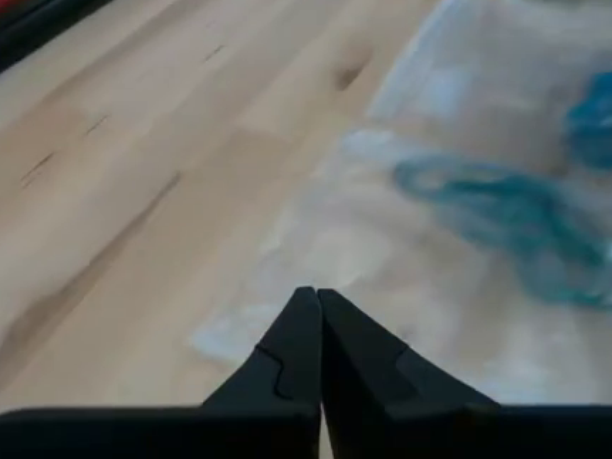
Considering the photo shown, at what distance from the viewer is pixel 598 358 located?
180 mm

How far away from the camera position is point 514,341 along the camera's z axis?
184 millimetres

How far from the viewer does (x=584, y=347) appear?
7.20 inches

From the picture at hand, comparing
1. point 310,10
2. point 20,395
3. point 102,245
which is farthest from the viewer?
point 310,10

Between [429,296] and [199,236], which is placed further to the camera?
[199,236]

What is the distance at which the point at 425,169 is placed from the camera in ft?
0.79

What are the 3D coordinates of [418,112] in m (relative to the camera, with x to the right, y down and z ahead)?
(0.064, -0.067, 0.270)

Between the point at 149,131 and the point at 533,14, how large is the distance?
27.7 cm

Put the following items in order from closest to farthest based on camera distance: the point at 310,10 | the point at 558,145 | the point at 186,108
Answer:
the point at 558,145 → the point at 186,108 → the point at 310,10

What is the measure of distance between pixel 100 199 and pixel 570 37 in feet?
1.03

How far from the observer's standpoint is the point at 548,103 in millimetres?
273

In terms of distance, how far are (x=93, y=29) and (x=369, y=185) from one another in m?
0.25

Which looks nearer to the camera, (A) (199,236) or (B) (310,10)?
(A) (199,236)

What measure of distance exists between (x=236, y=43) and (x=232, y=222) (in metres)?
0.16

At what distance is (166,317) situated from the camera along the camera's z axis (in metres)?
0.19

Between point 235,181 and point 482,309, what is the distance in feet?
0.43

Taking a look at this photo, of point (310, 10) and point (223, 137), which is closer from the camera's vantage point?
point (223, 137)

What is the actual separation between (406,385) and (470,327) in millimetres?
137

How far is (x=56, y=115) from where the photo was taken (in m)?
0.27

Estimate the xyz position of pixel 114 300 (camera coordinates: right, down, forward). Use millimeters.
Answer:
(-84, 31, 195)

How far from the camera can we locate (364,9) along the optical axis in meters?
0.34

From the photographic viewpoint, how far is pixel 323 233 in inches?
8.53

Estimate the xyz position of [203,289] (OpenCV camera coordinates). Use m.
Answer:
(-0.045, 0.026, 0.199)
